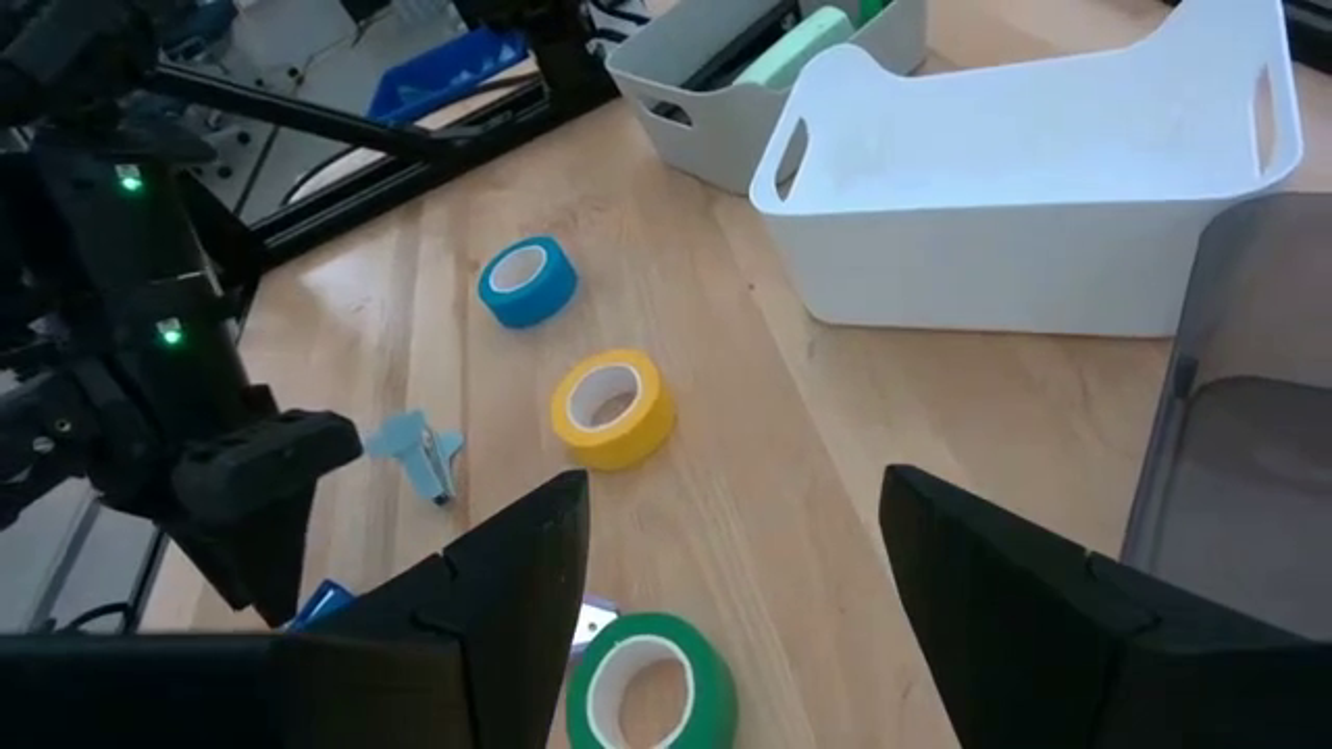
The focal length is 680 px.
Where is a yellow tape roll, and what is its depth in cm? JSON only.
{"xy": [612, 437], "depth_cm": 32.7}
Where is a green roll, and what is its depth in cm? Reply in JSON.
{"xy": [646, 637], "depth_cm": 25.9}
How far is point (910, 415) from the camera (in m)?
0.302
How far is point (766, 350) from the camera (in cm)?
35.6
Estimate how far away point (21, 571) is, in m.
2.095
